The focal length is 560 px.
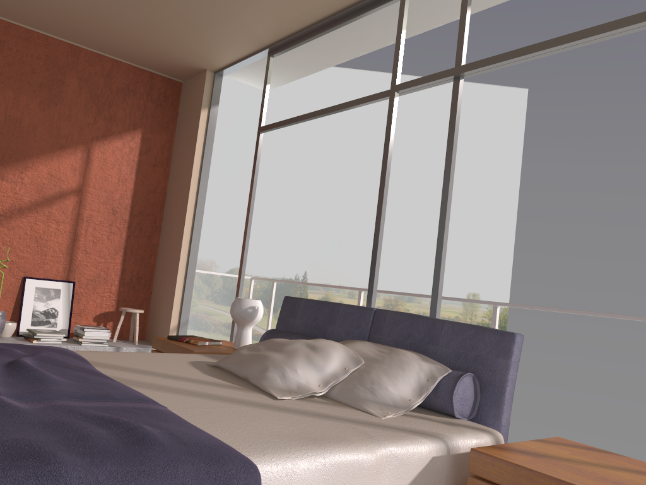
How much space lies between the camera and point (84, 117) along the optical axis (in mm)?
5607

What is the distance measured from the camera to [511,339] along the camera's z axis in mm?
2315

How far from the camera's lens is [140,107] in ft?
19.6

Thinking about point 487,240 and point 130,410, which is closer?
point 130,410

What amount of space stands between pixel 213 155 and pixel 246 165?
1.44 meters

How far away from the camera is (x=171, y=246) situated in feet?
19.2

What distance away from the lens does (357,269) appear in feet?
73.9

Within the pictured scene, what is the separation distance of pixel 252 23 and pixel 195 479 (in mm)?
4140

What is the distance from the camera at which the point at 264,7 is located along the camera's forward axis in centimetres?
438

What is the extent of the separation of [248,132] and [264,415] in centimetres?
2198

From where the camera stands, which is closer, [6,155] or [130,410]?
[130,410]

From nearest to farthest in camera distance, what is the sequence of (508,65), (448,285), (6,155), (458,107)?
1. (508,65)
2. (458,107)
3. (6,155)
4. (448,285)

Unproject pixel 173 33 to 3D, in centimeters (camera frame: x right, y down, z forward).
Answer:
(-135, -189, 504)

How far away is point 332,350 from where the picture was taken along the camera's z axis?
2.49 metres

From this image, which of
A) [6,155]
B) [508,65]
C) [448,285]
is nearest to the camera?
[508,65]

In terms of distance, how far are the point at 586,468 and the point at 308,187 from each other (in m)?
21.4

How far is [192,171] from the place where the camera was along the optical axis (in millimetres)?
5727

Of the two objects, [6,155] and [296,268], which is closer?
[6,155]

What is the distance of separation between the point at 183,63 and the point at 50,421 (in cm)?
494

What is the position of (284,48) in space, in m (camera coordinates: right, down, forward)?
(-0.34, -1.71, 4.94)

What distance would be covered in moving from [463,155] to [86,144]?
19.3 m

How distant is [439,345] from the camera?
8.42ft

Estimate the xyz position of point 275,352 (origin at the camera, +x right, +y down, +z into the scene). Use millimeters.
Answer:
(-218, 504, 2563)
